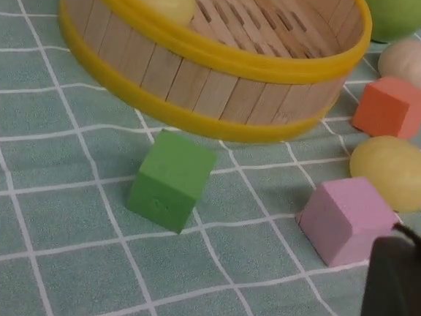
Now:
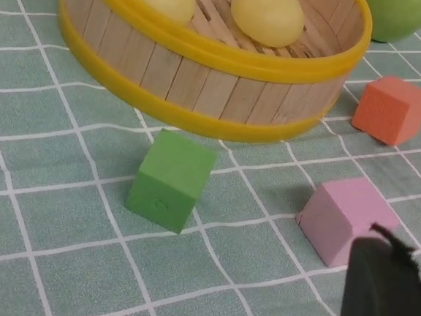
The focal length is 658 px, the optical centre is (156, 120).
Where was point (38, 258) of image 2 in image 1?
[39, 258]
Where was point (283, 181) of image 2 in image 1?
[283, 181]
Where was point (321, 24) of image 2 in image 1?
[321, 25]
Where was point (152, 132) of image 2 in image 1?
[152, 133]
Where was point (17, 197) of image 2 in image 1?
[18, 197]
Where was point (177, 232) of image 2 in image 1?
[177, 232]
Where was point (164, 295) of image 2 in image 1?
[165, 295]
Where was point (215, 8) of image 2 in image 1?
[216, 9]
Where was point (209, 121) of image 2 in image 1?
[209, 121]
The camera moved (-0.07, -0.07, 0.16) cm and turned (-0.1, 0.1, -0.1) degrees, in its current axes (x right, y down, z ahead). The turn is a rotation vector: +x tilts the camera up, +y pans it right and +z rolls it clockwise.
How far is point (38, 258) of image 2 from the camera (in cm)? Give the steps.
Match in image 1: (39, 258)
Lens distortion: small
Corrected for the turn = (39, 258) rotated by (0.1, -0.1, 0.1) degrees = (38, 257)
Disparity in y = 257 - 258 = -1 px, too small to triangulate
Estimated depth: about 31.1 cm
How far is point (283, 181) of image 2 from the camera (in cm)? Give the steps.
Match in image 1: (283, 181)
Lens distortion: small
Corrected for the turn = (283, 181) rotated by (0.1, -0.1, 0.1) degrees = (282, 180)
Disparity in x = 282 - 283 = -1 px, too small to triangulate
Estimated depth: about 41.2 cm
